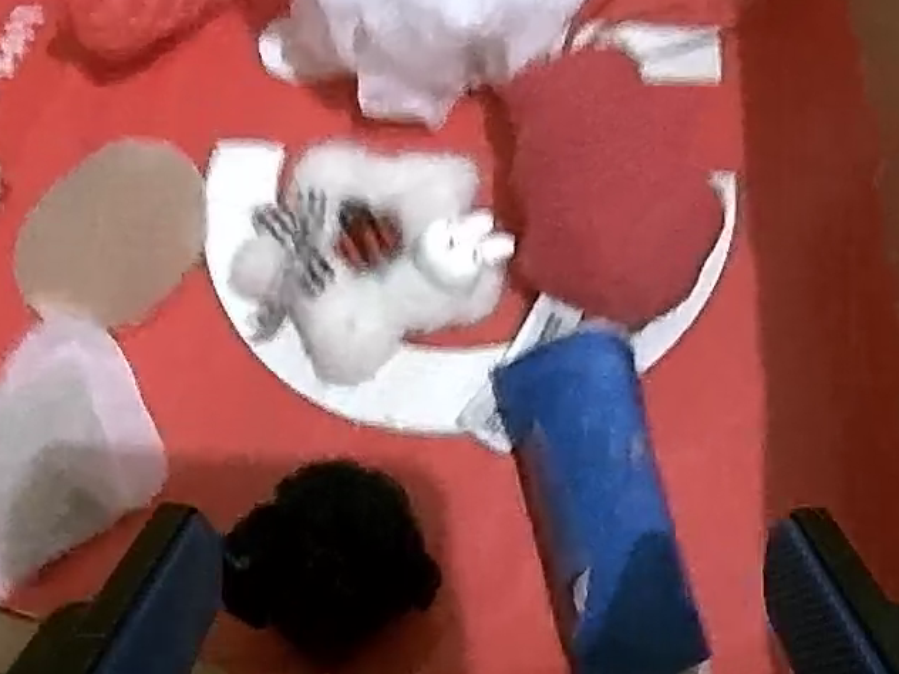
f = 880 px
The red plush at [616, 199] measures 4.4 cm across.
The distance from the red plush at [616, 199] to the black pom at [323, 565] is 9.5 cm.
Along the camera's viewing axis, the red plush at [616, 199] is 18.4 cm out.
